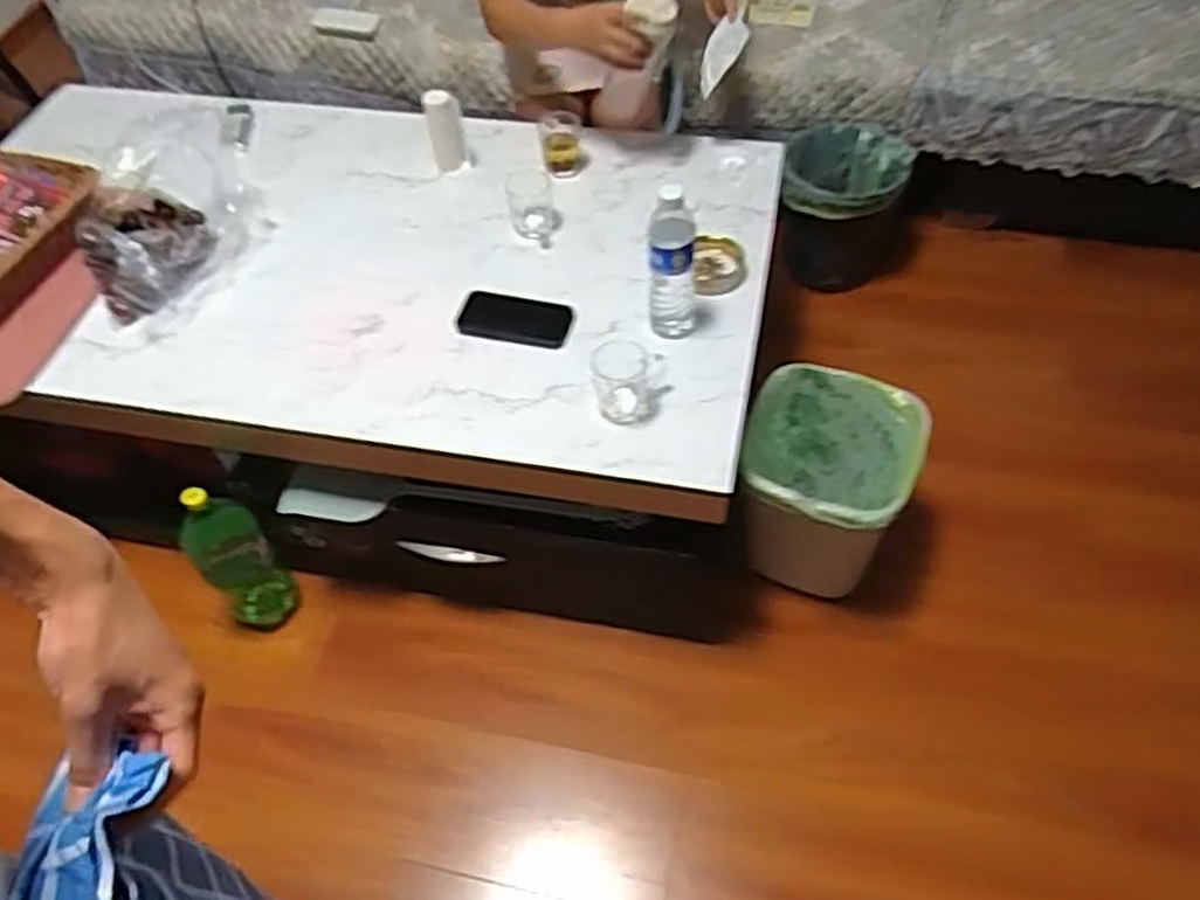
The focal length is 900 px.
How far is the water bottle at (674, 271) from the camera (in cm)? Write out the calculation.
Opposite edges: (671, 184), (671, 339)
Real size parallel to the image plane ~ 20.5 cm
Apparent size = 339 - 184 = 155 px
Depth = focal length * real size / apparent size = 900 * 20.5 / 155 = 119.0 cm
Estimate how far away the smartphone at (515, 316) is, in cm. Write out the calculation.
Opposite edges: (459, 311), (570, 330)
Real size parallel to the image plane ~ 15.8 cm
Apparent size = sqrt((570 - 459)**2 + (330 - 311)**2) = 113 px
Depth = focal length * real size / apparent size = 900 * 15.8 / 113 = 125.8 cm
